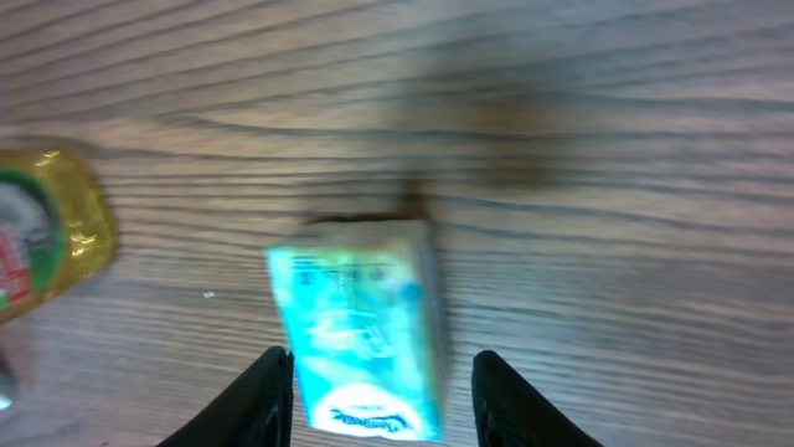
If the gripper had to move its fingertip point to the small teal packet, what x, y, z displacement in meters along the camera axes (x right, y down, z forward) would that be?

(-0.012, -0.022, 0.019)

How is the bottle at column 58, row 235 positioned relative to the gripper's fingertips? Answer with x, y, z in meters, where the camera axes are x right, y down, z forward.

(-0.130, -0.030, 0.060)

